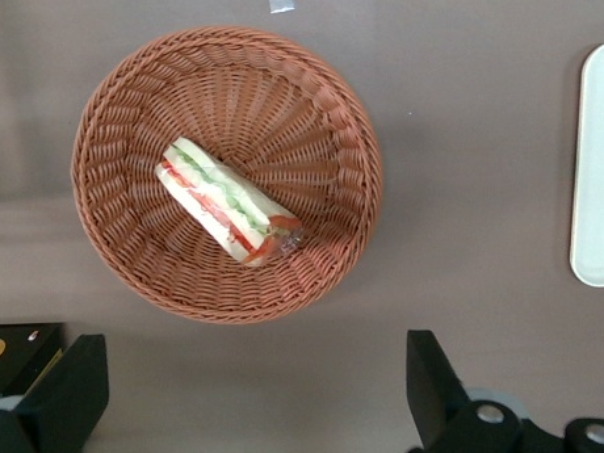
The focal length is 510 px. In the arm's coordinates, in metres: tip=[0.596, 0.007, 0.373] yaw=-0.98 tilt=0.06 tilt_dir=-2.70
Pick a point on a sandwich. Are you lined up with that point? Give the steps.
Sandwich: pixel (229, 202)
Spot straight below the gripper: (280, 126)
Gap right in the picture ≈ -0.044 m
Gap up in the picture ≈ -0.053 m
Picture right, in the arm's axes = (cos(yaw), sin(yaw)) = (cos(-0.98), sin(-0.98)) = (0.557, -0.830)
Picture up, in the arm's axes = (-sin(yaw), cos(yaw)) = (0.830, 0.557)
Move = gap right × picture right + gap up × picture up = -0.044 × (0.557, -0.830) + (-0.053) × (0.830, 0.557) = (-0.068, 0.007) m
Goal = tip + move = (0.596, 0.007) + (-0.068, 0.007) = (0.528, 0.014) m
Distance to move = √((-0.068)² + 0.007²) = 0.068 m
Lined up (within 0.02 m)? 0.068 ≥ 0.02, so no
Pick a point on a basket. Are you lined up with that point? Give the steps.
Basket: pixel (130, 225)
Spot straight below the gripper: (280, 126)
Gap right in the picture ≈ -0.158 m
Gap up in the picture ≈ -0.100 m
Picture right, in the arm's axes = (cos(yaw), sin(yaw)) = (cos(-0.98), sin(-0.98)) = (0.557, -0.830)
Picture up, in the arm's axes = (-sin(yaw), cos(yaw)) = (0.830, 0.557)
Move = gap right × picture right + gap up × picture up = -0.158 × (0.557, -0.830) + (-0.100) × (0.830, 0.557) = (-0.171, 0.075) m
Goal = tip + move = (0.596, 0.007) + (-0.171, 0.075) = (0.425, 0.082) m
Distance to move = √((-0.171)² + 0.075²) = 0.187 m
Lined up (within 0.02 m)? 0.187 ≥ 0.02, so no
